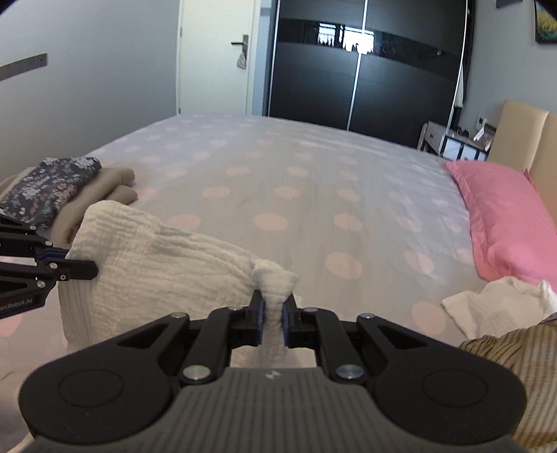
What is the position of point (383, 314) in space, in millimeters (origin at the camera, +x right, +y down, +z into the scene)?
(176, 130, 387)

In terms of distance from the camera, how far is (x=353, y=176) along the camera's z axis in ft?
2.706

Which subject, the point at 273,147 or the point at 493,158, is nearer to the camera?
the point at 273,147

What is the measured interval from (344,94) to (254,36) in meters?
0.964

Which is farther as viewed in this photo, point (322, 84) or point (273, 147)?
point (322, 84)

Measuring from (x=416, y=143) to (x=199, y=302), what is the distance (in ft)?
7.926

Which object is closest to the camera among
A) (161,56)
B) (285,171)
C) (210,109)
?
(285,171)

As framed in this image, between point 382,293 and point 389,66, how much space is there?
213.5 cm

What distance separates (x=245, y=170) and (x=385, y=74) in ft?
6.051

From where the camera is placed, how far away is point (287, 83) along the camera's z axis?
2085 mm

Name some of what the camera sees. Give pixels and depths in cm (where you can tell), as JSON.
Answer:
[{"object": "white cloth", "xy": [167, 268], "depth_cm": 17.4}, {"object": "pink pillow", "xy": [512, 227]}, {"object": "white garment", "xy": [498, 307]}]

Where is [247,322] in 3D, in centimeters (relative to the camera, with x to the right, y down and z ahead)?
(-1.0, 3.3, 9.5)

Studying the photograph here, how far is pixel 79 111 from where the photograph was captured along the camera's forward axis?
132.9 centimetres

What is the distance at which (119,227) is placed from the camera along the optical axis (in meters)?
0.175

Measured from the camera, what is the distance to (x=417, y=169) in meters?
1.002

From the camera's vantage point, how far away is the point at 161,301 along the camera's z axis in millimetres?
170

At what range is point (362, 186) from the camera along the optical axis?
2.531ft

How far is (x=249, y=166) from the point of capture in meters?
0.797
